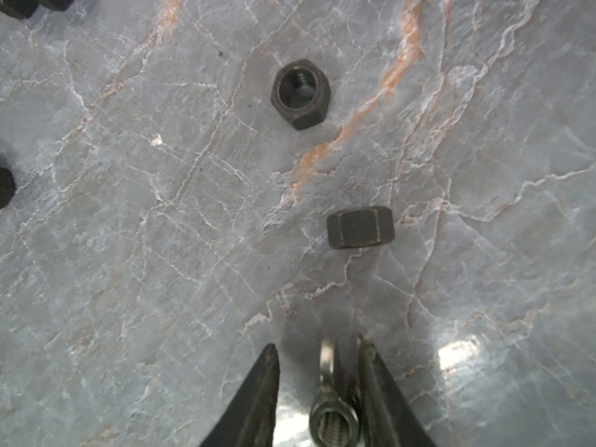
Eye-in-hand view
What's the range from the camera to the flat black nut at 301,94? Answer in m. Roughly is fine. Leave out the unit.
0.10
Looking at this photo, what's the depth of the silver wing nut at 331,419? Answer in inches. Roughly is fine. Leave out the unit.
4
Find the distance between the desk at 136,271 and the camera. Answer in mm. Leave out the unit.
125
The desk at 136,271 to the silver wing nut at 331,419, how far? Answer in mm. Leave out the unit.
103
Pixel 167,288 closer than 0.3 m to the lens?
yes
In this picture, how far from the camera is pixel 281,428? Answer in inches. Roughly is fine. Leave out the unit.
4
